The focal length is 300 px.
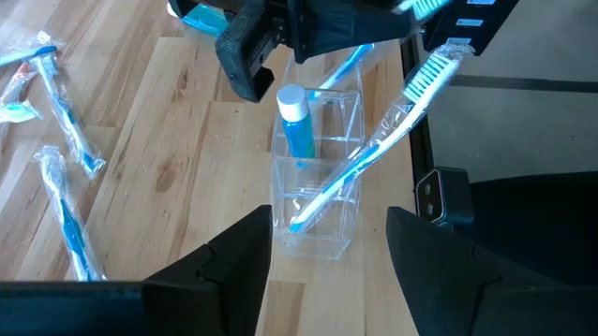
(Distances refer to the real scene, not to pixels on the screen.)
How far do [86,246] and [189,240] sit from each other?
94 mm

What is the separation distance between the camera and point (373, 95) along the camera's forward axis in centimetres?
36.3

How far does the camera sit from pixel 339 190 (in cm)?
23.6

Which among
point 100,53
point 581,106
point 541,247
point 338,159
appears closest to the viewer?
point 338,159

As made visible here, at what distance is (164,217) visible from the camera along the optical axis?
0.296m

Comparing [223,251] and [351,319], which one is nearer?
[223,251]

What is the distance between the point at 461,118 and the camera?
1339 mm

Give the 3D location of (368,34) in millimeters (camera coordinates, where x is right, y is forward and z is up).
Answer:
(47, 203, 90)

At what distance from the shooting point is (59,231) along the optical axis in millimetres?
291

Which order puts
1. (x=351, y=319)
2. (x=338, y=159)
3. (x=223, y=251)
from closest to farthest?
(x=223, y=251) < (x=351, y=319) < (x=338, y=159)

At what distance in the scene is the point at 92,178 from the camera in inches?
12.40

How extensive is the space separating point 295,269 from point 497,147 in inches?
51.89

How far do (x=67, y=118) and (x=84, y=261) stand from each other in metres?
0.169

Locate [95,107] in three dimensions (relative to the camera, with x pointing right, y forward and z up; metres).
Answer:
(-0.239, 0.356, 0.071)

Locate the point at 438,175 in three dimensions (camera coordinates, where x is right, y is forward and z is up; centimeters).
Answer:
(11.9, 25.7, -0.6)

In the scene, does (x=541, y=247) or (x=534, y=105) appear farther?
(x=534, y=105)

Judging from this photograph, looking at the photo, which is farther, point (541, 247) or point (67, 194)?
point (541, 247)

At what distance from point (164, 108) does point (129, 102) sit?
0.046m

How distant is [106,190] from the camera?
0.309m

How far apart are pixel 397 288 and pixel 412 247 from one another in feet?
0.683

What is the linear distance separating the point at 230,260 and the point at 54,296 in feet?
0.117

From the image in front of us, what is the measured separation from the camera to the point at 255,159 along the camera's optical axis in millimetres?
325

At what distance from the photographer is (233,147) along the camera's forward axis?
0.331m
